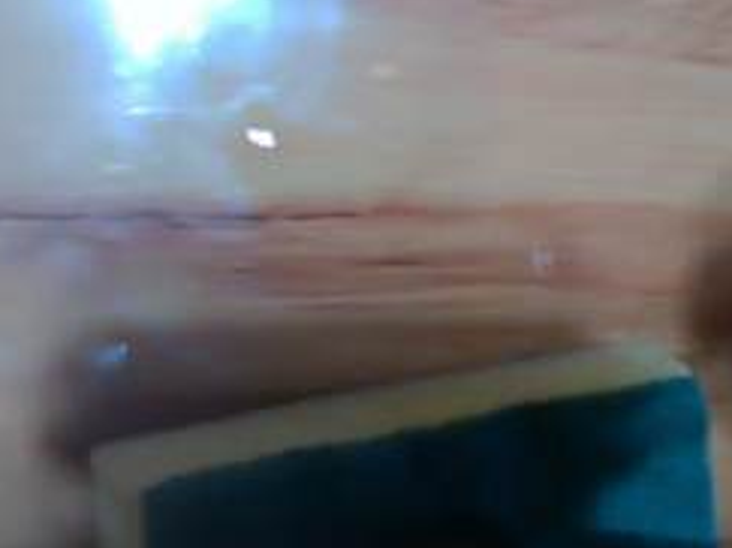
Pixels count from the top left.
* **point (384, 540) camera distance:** 201 millimeters
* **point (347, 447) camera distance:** 201 millimeters
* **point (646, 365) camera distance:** 215 millimeters
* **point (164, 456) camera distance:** 208 millimeters
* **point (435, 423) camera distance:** 204 millimeters
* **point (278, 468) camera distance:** 199 millimeters
